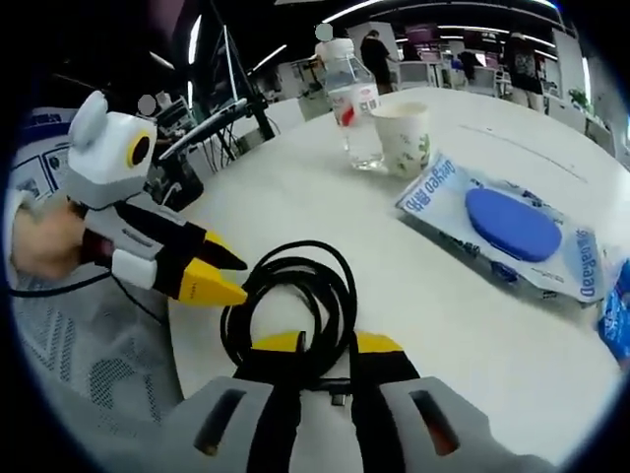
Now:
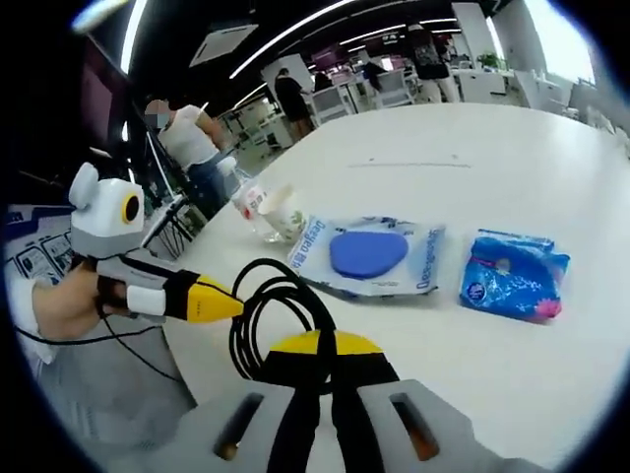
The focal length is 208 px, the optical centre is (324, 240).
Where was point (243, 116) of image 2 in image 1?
[318, 68]
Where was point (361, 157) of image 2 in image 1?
[475, 123]
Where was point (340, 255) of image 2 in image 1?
[483, 214]
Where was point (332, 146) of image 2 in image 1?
[434, 104]
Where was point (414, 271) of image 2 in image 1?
[574, 271]
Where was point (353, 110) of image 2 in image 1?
hidden
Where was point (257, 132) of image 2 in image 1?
hidden
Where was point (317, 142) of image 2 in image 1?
[414, 98]
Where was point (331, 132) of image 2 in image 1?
[429, 94]
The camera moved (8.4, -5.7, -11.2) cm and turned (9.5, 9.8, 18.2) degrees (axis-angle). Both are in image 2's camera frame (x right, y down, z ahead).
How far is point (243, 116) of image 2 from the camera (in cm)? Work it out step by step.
In image 1: (318, 68)
Lens distortion: too large to triangulate
Depth by eye: about 451.0 cm
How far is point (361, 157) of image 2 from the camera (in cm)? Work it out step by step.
In image 1: (475, 123)
Lens distortion: too large to triangulate
Depth by eye: about 50.8 cm
